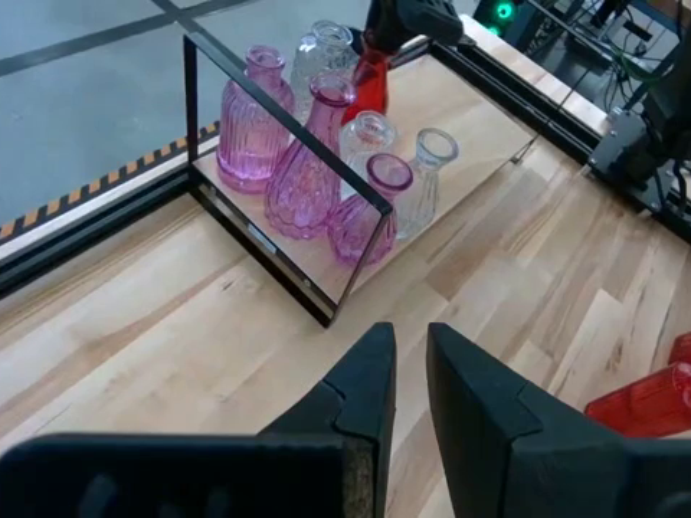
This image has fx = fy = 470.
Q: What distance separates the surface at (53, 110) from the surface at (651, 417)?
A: Around 72.4 inches.
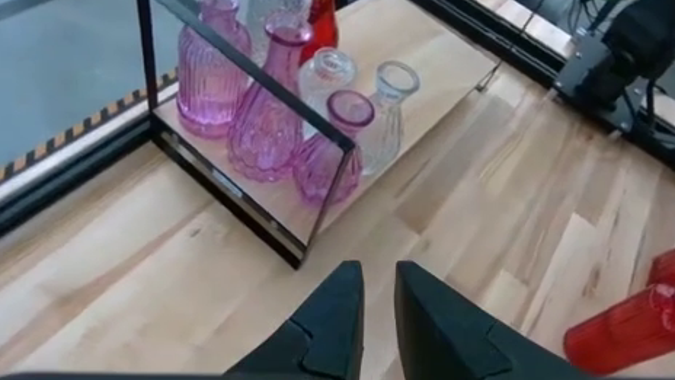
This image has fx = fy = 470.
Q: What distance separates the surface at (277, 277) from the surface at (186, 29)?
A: Around 8.8 inches.
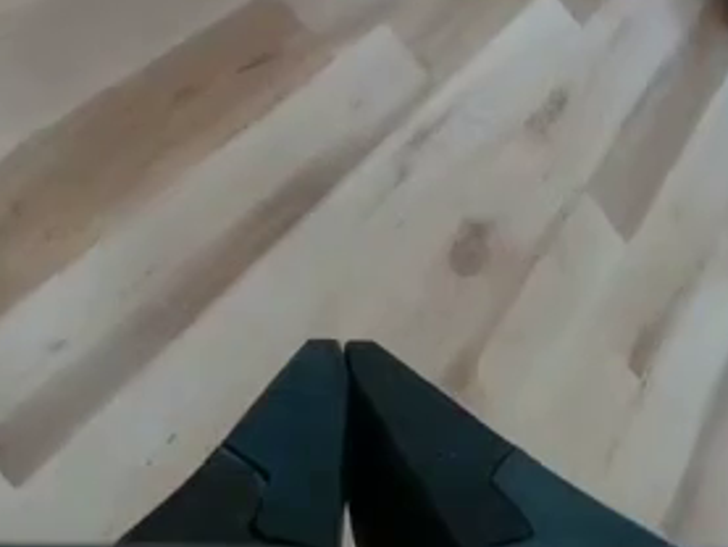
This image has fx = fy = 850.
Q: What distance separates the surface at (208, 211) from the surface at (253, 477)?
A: Around 10.4 inches.
